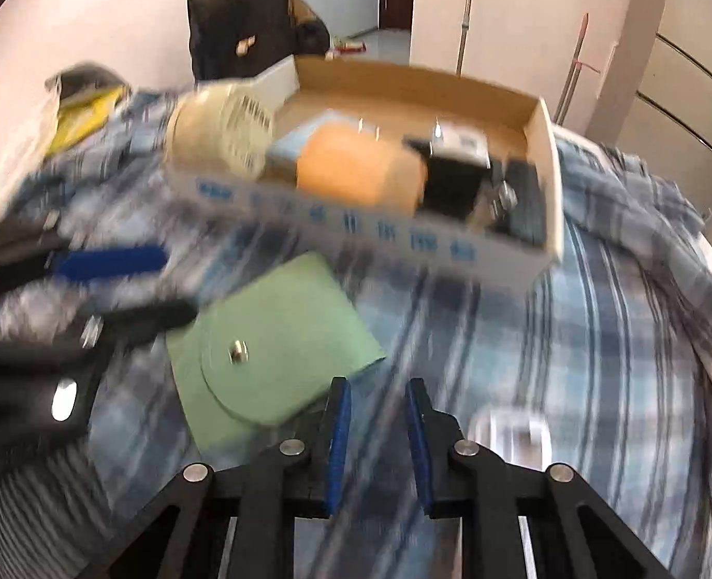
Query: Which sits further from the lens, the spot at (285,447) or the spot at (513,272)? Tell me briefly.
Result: Looks like the spot at (513,272).
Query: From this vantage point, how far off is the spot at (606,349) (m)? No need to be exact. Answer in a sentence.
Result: It's about 0.13 m away.
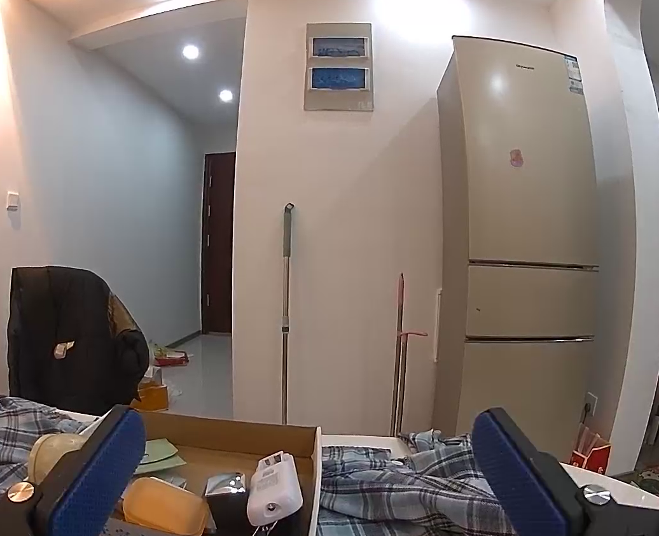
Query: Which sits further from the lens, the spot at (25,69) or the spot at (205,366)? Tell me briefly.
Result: Looks like the spot at (205,366).
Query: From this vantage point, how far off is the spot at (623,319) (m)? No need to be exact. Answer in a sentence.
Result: It's about 1.25 m away.
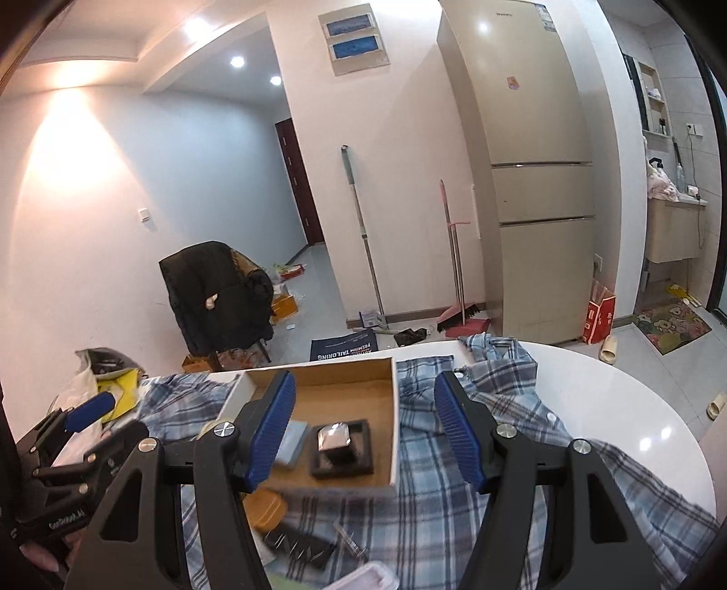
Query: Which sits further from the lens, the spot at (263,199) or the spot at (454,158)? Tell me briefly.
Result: Looks like the spot at (263,199).
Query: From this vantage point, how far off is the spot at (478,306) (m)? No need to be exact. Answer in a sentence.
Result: It's about 1.70 m away.
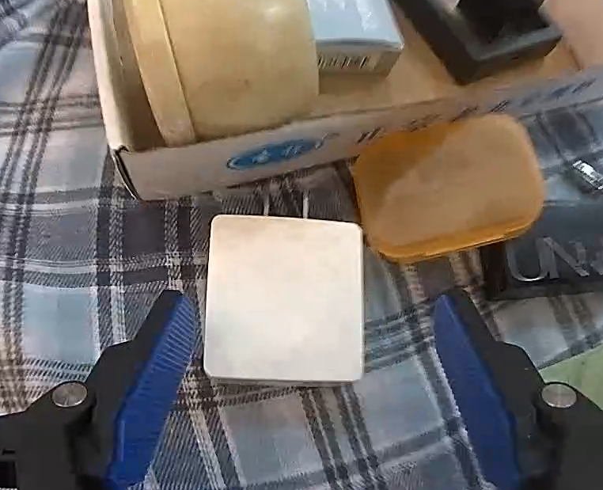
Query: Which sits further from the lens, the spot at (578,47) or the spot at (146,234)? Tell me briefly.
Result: Looks like the spot at (578,47).
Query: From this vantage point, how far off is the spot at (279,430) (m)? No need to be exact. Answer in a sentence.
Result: It's about 0.14 m away.
